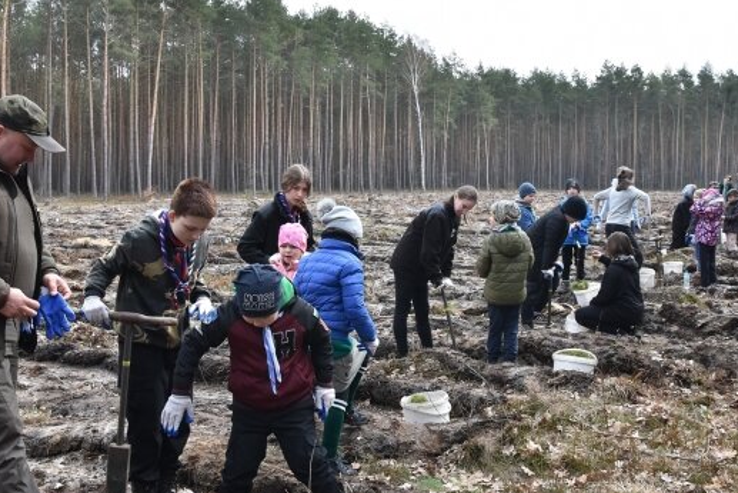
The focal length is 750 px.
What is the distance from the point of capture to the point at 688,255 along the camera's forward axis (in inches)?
673

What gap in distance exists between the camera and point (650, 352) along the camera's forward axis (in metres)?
8.90

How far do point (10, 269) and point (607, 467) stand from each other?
4.47 m

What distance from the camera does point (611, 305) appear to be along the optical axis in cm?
978

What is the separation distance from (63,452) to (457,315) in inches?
285

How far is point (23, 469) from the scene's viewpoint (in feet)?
12.1

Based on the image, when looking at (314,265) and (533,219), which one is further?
(533,219)

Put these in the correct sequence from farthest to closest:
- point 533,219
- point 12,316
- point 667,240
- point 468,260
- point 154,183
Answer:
point 154,183, point 667,240, point 468,260, point 533,219, point 12,316

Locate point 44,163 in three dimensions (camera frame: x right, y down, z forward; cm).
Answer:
(-1712, -438, 3998)

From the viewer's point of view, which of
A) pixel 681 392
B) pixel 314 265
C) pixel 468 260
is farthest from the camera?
pixel 468 260

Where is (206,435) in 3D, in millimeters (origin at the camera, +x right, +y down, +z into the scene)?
(-1379, 1600, 6379)

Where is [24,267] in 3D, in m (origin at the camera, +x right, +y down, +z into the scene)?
(-1.73, 0.11, 3.80)

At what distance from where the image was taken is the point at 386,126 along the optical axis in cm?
6542

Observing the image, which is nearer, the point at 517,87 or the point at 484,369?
the point at 484,369

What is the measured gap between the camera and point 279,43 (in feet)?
159

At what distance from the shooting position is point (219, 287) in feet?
43.7

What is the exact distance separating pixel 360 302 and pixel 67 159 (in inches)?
1594

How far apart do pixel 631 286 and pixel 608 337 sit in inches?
29.4

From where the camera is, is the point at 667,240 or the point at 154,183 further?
the point at 154,183

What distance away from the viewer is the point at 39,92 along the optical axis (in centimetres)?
4614

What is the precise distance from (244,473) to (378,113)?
59499 millimetres

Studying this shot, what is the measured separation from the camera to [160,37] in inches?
1580

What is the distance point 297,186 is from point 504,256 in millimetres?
3047
